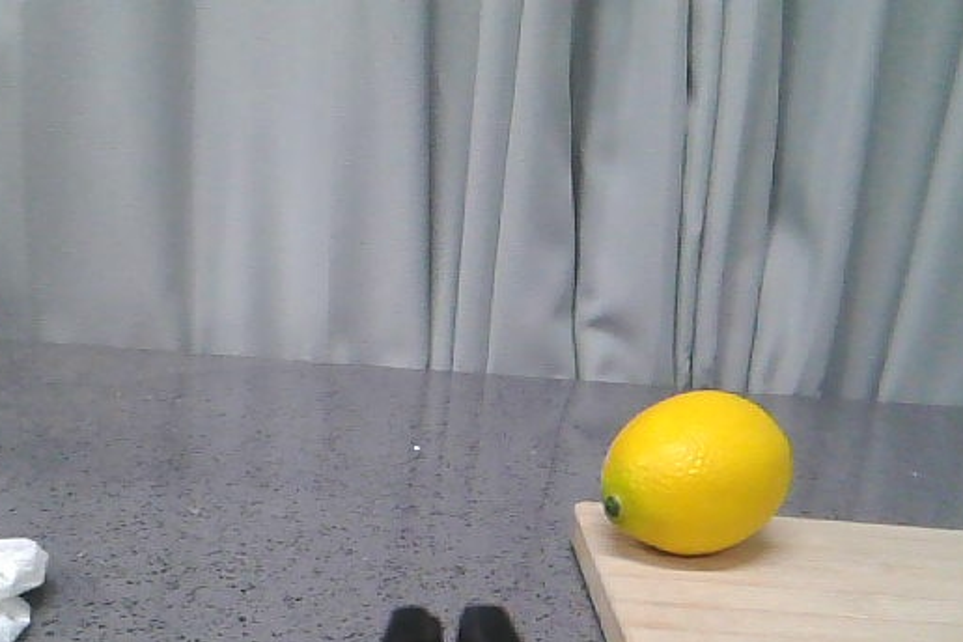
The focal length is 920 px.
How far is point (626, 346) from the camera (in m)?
0.755
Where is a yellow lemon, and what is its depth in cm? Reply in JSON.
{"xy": [700, 467], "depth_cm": 36.0}
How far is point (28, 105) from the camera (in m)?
0.662
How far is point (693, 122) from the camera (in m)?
0.697
